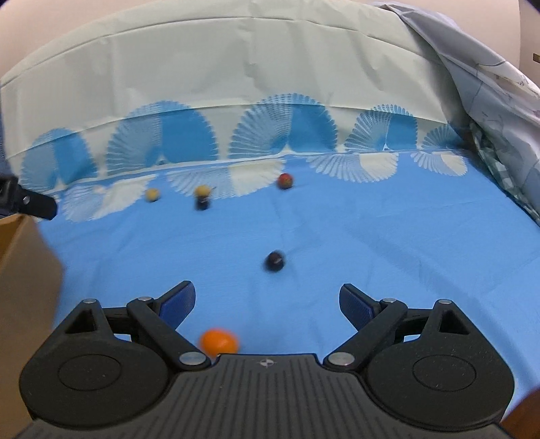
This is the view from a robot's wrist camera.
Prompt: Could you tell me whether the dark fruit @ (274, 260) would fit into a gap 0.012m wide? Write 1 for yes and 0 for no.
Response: 0

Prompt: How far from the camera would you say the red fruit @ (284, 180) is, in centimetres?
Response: 47.8

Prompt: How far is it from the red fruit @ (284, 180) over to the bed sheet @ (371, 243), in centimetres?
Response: 20.2

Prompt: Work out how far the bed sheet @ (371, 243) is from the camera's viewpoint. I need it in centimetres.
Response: 37.1

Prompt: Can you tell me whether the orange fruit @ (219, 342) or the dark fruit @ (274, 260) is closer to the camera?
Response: orange fruit

